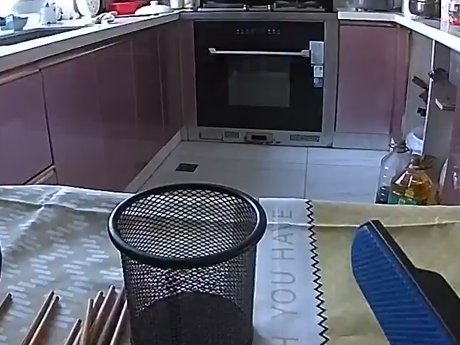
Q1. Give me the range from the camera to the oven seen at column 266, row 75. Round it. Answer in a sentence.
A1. In this image, the depth of the oven seen at column 266, row 75 is roughly 8 ft.

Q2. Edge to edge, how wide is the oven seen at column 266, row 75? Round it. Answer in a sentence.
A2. Measured across, the oven seen at column 266, row 75 comes to 3 ft.

